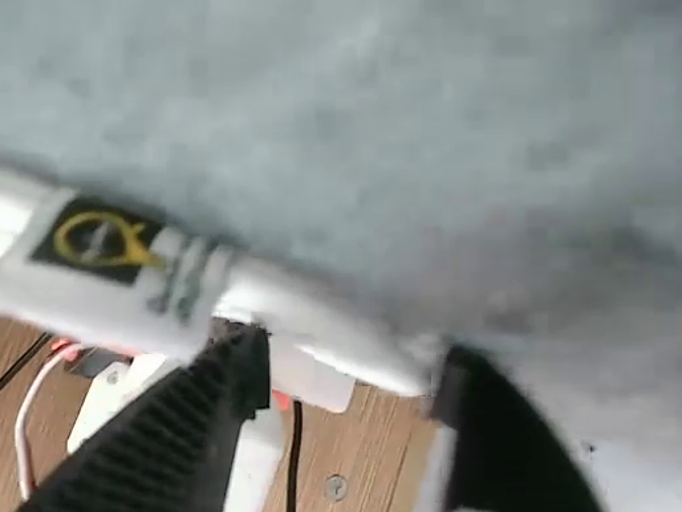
### What depth would a depth sensor at the camera report for the point at x=147, y=467? (in centimetres)
9.1cm

### The point at x=85, y=232 is how far from the camera? (in centimetres)
10.2cm

### Q: distance between the point at x=246, y=365 and the point at x=167, y=498? (in centimetres)
4.0cm

